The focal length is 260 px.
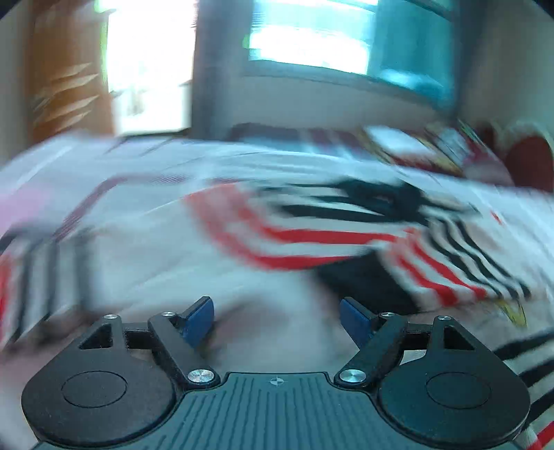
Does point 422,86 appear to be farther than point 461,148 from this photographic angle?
Yes

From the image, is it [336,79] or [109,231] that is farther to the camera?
[336,79]

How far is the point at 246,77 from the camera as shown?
153.0cm

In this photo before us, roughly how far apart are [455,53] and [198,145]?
2168 millimetres

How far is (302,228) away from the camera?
27.0 centimetres

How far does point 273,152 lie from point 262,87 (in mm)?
1478

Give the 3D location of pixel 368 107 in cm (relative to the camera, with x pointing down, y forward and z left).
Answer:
(-101.7, 169.1, -67.3)

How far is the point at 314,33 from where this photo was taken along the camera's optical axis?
1.415 m

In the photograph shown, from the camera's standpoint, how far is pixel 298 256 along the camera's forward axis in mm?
237

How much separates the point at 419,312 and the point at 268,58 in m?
1.932

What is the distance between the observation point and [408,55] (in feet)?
5.089

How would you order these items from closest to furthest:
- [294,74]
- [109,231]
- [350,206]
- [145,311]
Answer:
1. [145,311]
2. [109,231]
3. [350,206]
4. [294,74]

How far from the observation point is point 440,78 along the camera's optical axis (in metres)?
1.640

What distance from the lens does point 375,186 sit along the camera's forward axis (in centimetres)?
37.5

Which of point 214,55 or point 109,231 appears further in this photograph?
point 214,55

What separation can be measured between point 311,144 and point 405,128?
3.023ft

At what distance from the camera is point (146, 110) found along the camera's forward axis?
2.887 metres

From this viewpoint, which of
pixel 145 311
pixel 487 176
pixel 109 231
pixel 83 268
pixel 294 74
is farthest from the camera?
pixel 294 74

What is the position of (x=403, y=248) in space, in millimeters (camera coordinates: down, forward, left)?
(8, 267, -140)

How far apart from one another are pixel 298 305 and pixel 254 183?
186 mm

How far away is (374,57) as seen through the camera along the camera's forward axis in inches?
63.65

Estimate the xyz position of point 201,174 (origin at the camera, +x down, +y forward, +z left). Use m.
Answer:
(-0.093, 0.345, 0.110)
